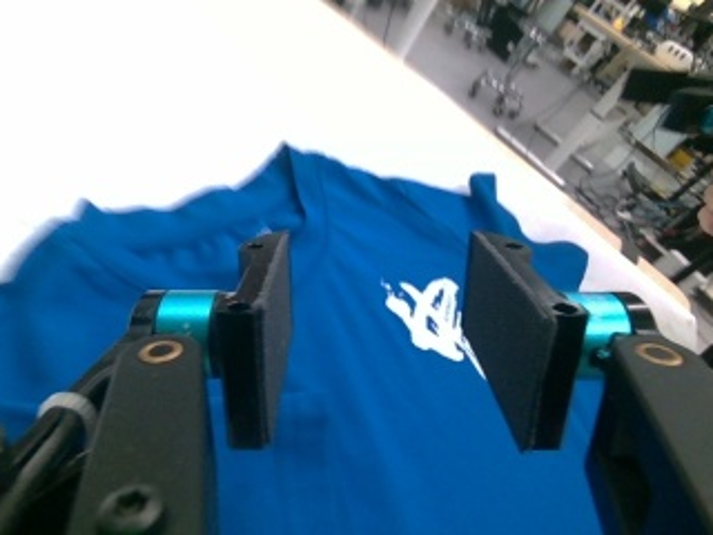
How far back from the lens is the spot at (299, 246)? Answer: Approximately 234 millimeters.
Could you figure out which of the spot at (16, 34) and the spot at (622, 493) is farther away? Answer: The spot at (16, 34).
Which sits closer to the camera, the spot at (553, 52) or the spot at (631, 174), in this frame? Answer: The spot at (631, 174).
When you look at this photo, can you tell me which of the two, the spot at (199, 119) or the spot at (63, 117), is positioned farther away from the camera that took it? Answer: The spot at (199, 119).
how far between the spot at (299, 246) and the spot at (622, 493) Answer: Approximately 181 millimeters.
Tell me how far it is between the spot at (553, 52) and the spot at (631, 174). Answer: Approximately 1376 millimeters.
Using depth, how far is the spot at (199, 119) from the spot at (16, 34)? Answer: Approximately 101 millimeters.
